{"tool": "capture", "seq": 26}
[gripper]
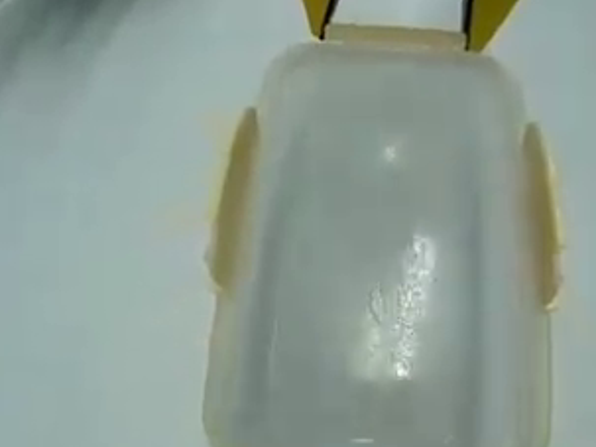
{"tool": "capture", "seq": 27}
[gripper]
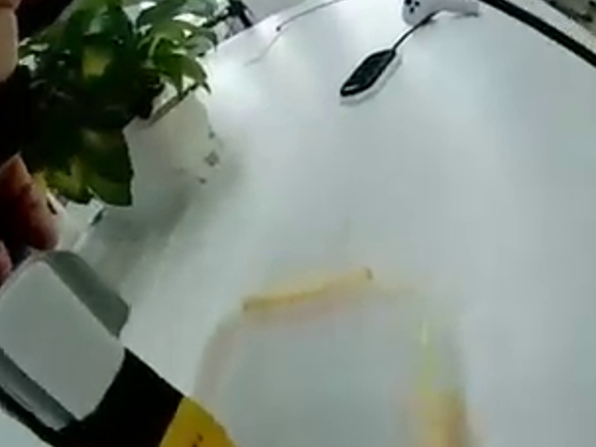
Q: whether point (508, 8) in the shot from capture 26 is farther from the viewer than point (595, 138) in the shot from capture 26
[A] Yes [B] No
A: [B]
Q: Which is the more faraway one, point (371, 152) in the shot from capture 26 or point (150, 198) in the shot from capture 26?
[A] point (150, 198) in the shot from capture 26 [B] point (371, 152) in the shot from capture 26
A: [A]
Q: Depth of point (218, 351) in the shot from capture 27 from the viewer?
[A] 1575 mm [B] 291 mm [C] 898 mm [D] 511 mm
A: [B]
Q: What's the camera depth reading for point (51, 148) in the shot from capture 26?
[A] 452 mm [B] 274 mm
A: [B]
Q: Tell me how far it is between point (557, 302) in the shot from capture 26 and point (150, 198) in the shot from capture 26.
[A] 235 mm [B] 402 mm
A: [A]
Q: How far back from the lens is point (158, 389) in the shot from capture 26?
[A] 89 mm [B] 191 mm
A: [B]
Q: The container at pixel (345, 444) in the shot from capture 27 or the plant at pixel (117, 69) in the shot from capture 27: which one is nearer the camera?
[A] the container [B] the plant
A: [A]
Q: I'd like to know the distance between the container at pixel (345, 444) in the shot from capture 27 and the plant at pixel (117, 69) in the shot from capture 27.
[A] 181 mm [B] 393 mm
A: [B]
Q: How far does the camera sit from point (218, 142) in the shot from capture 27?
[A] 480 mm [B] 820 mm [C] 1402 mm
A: [A]
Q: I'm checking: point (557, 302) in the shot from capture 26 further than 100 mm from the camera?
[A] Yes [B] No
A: [A]
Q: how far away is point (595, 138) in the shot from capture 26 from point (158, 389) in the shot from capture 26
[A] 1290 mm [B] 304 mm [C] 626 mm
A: [B]
